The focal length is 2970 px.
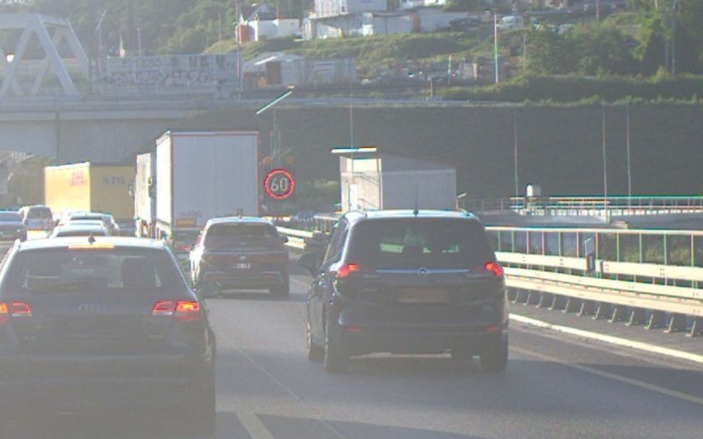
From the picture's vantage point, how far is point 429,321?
2847cm

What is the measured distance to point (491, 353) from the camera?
96.1 ft

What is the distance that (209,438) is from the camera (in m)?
20.3

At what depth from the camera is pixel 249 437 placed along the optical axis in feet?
66.6

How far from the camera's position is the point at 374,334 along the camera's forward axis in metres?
28.2

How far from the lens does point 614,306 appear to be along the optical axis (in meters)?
43.7

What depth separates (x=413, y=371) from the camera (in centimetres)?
2911

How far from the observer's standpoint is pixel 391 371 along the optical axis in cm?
2847

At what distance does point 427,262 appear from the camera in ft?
93.7
